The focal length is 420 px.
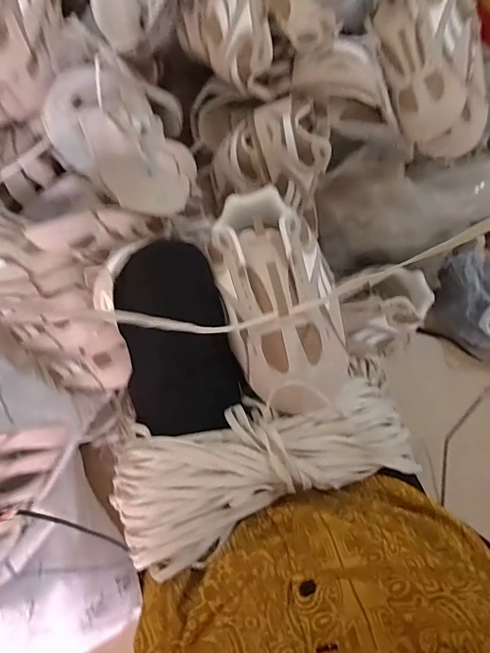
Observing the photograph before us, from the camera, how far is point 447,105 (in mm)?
627

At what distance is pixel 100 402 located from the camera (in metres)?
0.72

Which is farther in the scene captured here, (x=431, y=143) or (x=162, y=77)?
(x=162, y=77)

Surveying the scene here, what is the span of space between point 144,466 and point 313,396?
175 mm

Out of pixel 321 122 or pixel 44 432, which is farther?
pixel 321 122

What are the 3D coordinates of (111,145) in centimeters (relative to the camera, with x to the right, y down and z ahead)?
(-21.5, -29.3, 68.6)

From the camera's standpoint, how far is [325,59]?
2.017ft

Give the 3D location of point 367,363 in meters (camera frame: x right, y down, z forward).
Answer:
(0.216, 0.065, 0.751)

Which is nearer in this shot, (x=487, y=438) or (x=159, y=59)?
(x=159, y=59)

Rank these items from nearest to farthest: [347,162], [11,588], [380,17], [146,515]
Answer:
[146,515] < [11,588] < [380,17] < [347,162]

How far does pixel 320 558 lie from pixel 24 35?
0.85 metres

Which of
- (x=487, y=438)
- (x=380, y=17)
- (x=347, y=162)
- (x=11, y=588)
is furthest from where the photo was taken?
(x=487, y=438)

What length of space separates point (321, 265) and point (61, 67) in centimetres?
65.1

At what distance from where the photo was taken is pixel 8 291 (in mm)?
690

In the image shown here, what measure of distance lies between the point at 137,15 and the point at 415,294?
2.399ft

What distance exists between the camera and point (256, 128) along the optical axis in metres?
0.65

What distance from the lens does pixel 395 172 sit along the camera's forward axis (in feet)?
2.40

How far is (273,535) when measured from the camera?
38.7 cm

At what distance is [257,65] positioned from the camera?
63.0 cm

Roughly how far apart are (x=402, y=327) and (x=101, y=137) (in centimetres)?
60.3

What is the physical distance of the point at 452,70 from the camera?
2.075 ft

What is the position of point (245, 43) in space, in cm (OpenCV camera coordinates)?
(0.0, -41.5, 62.2)

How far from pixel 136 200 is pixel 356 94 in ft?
1.28
